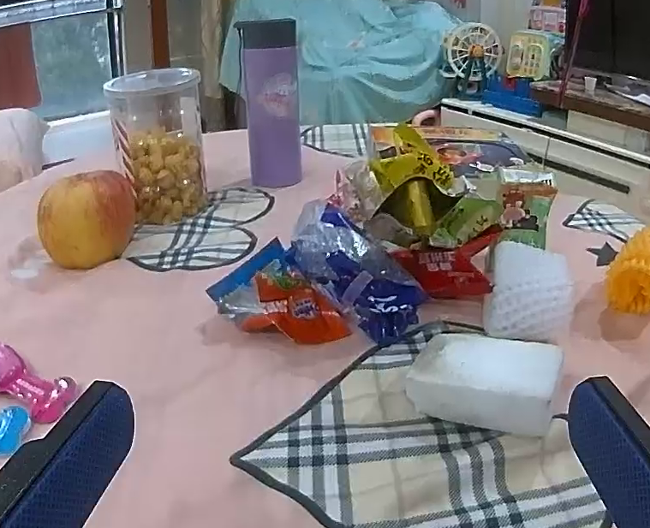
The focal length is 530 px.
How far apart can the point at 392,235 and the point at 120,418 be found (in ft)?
0.825

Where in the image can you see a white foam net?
(529, 300)

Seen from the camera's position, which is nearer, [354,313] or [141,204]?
[354,313]

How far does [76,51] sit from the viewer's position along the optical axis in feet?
11.285

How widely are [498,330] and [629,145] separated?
1456mm

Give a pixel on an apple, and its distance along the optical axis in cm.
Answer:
(86,216), 40.9 cm

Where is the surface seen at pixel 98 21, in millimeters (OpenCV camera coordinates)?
(-1740, -1799, 3430)

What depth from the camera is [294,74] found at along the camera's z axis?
1.871ft

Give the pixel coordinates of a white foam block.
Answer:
(485, 384)

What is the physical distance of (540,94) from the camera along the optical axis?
1649 millimetres

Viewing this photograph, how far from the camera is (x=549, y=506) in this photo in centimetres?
21.5

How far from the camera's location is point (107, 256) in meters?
0.438

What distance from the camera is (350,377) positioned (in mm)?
312

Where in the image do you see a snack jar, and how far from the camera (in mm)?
(157, 148), 510 mm

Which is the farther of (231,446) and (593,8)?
(593,8)

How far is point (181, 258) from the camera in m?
0.440

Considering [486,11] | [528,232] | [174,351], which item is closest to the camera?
[174,351]

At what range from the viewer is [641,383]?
0.913 feet

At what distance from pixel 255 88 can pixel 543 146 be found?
1414mm

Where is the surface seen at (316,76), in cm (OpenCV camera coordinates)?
(-3.8, -74.2, 200.6)

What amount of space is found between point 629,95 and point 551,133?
0.314 m

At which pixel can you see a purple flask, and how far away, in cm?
(272, 101), 57.2 cm

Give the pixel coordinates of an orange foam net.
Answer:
(649, 268)
